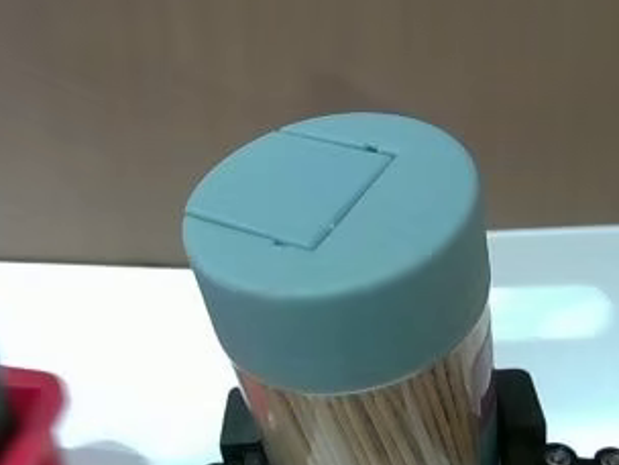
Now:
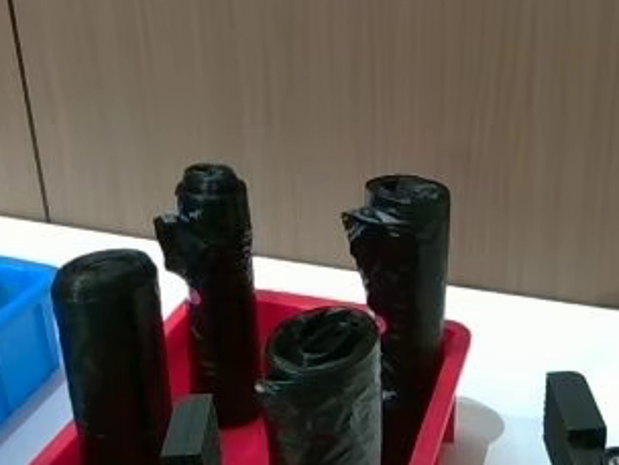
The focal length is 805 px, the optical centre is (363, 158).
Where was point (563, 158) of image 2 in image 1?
[224, 104]
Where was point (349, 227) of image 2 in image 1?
out of view
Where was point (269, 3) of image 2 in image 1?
out of view
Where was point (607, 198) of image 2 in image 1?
hidden
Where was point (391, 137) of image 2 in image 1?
[5, 97]
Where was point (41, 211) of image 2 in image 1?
out of view
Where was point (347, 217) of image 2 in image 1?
out of view
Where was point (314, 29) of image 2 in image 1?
out of view
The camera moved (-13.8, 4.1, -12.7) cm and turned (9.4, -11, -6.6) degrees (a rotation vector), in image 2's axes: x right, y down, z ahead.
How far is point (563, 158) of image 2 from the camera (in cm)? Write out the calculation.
In image 1: (224, 104)
Lens distortion: small
Without the rotation = (224, 104) rotated by (-9.4, 11, 6.6) degrees = (379, 230)
Parallax in x = 379 - 563 = -184 px
Pixels from centre = 379 - 363 = 16 px
Depth = (focal length * move right - pixels from centre * move ahead) / parallax = (805 * (-13.8) - 16 * (-12.7)) / (-184) = (-11109 - (-203.2)) / (-184) = -10905.8 / (-184) = 59.3 cm
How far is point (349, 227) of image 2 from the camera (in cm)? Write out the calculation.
In image 1: out of view, so can't triangulate
Estimated depth ~ 42.1 cm
